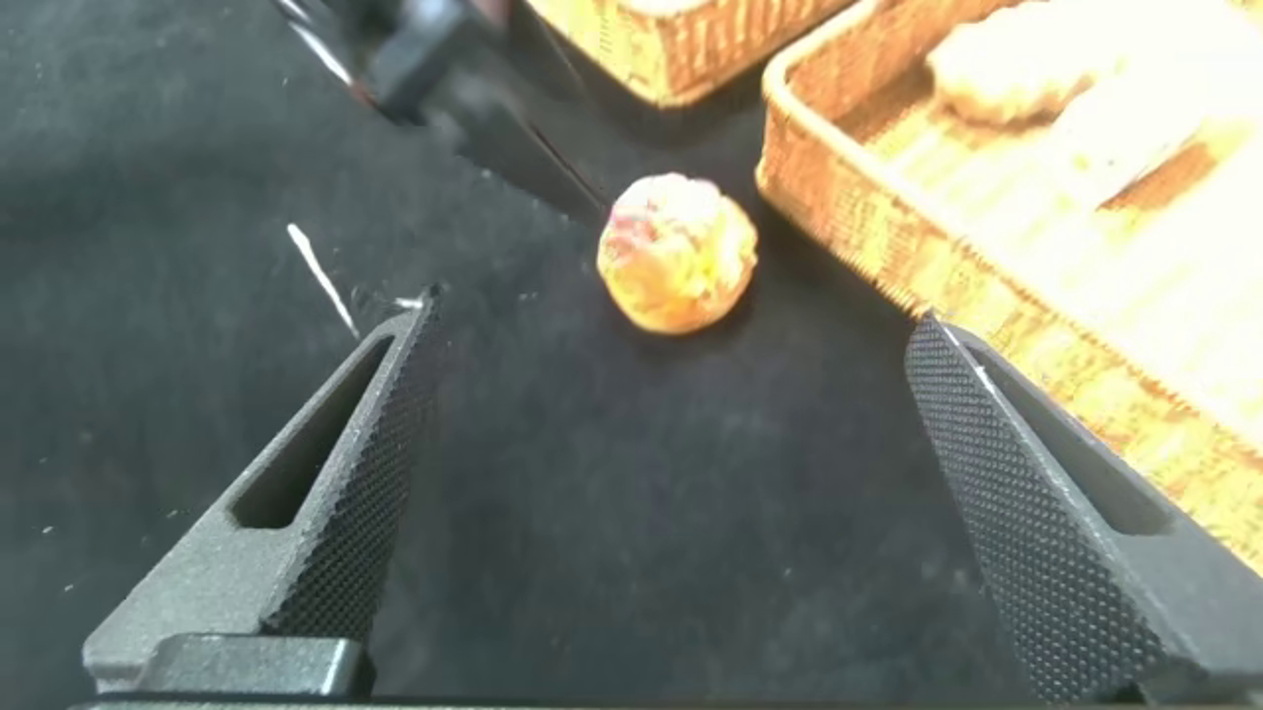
(1) width check, the round pastry vs 5 cm: is it wider
(yes/no)
Solution: yes
(2) Report the depth value at the round pastry. Measure in centimeters.
Solution: 29.9
